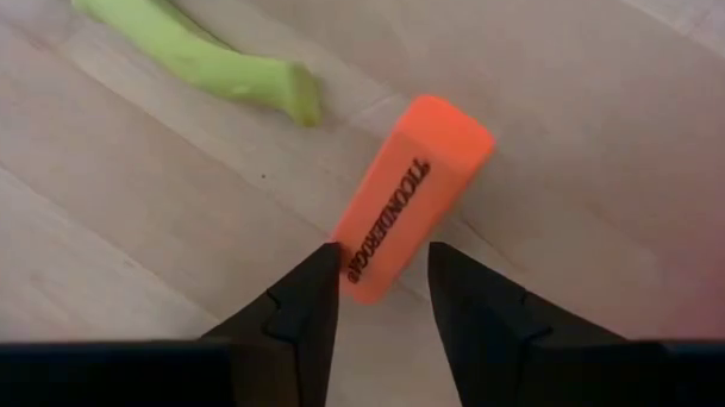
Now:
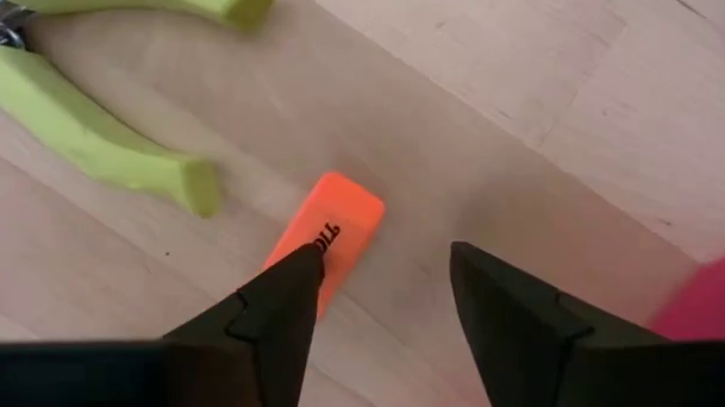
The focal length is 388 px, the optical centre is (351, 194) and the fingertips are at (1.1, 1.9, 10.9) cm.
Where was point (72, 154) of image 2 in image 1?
[173, 59]
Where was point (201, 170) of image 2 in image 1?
[305, 73]
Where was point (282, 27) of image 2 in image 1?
out of view
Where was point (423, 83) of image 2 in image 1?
out of view
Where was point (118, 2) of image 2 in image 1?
out of view
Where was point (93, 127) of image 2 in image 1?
[195, 34]
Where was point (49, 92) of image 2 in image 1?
[152, 0]
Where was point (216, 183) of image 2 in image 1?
[318, 90]
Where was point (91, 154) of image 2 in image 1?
[193, 57]
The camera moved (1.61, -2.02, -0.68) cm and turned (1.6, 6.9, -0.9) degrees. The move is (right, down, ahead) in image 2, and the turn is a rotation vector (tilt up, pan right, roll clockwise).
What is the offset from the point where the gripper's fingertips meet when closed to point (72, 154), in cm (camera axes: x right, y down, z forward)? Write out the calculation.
Same point in image 1: (173, 59)
Lens distortion: small
With the camera's turn undone = (173, 59) rotated by (-1.6, -6.9, 0.9) degrees = (117, 59)
Parallax in y = 59 - 154 = -95 px
Pixels from centre = 59 - 194 = -135 px
Depth = (focal length × move down - pixels from centre × move ahead) / parallax = (388 × (-2.02) - (-135) × (-0.68)) / (-95) = (-783.76 - 91.8) / (-95) = -875.56 / (-95) = 9.2 cm
Right of the camera = (x - centre x) × depth / focal length = (72 - 351) × 9.2 / 388 = -6.6 cm
Down from the camera = (y - centre y) × depth / focal length = (154 - 194) × 9.2 / 388 = -0.9 cm
From the fingertips = (right, down, depth) - fingertips = (-6.6, -0.9, 9.2) - (1.1, 1.9, 10.9) = (-7.7, -2.8, -1.7) cm
If I closed now, would that point be between the fingertips? no
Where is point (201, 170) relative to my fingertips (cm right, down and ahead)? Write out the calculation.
Same point in image 1: (305, 73)
Lens distortion: small
With the camera's turn undone = (305, 73) rotated by (-1.6, -6.9, 0.9) degrees = (259, 81)
Parallax in y = 81 - 170 = -89 px
Pixels from centre = 81 - 194 = -113 px
Depth = (focal length × move down - pixels from centre × move ahead) / parallax = (388 × (-2.02) - (-113) × (-0.68)) / (-89) = (-783.76 - 76.84) / (-89) = -860.6 / (-89) = 9.7 cm
Right of the camera = (x - centre x) × depth / focal length = (201 - 351) × 9.7 / 388 = -3.8 cm
Down from the camera = (y - centre y) × depth / focal length = (170 - 194) × 9.7 / 388 = -0.6 cm
From the fingertips = (right, down, depth) - fingertips = (-3.8, -0.6, 9.7) - (1.1, 1.9, 10.9) = (-4.9, -2.5, -1.2) cm
If I closed now, would that point be between the fingertips? no
